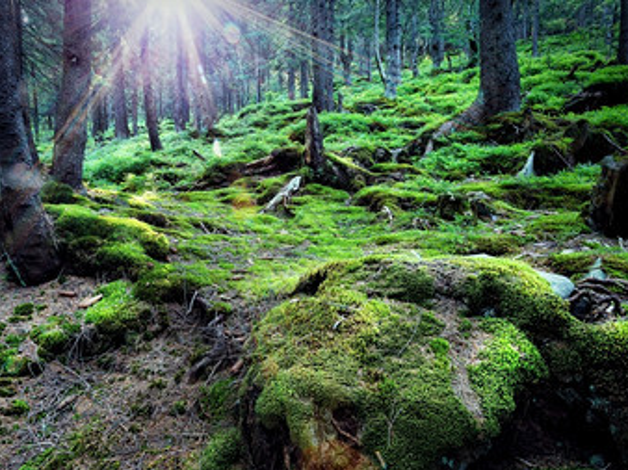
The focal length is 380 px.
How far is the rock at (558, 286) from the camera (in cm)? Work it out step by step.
Edge pixels: (536, 270), (570, 297)
Actual span ~ 30.6 cm
Apparent span = sqrt((570 - 536)**2 + (297 - 270)**2) = 43 px
Distance = focal length * actual span / apparent span = 380 * 30.6 / 43 = 270.4 cm
